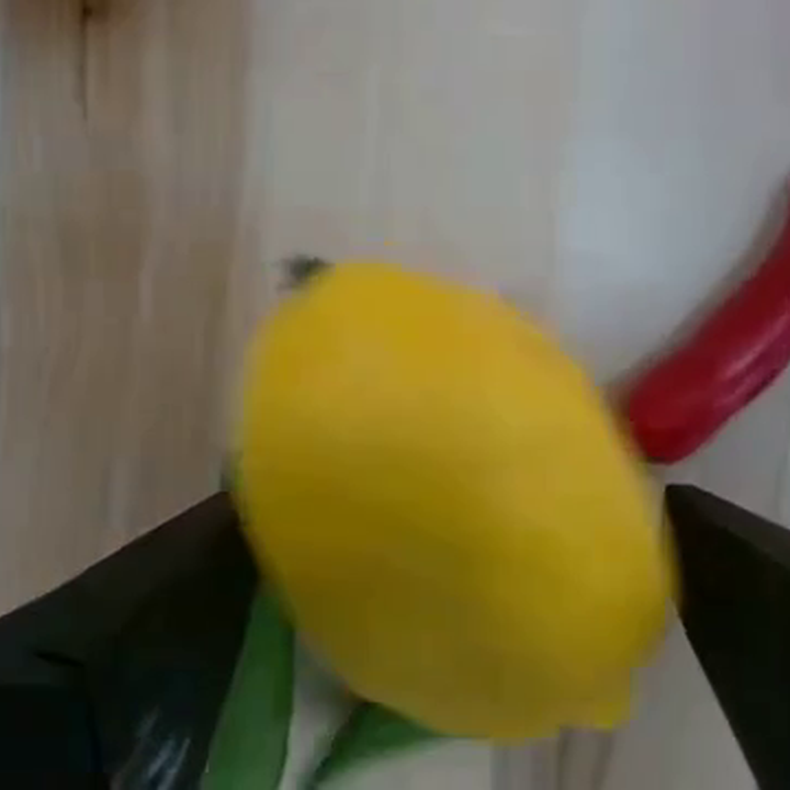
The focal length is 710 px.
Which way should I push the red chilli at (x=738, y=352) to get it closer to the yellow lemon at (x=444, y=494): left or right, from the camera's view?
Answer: left
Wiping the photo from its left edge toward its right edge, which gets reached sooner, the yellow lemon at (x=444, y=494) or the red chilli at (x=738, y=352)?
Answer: the yellow lemon
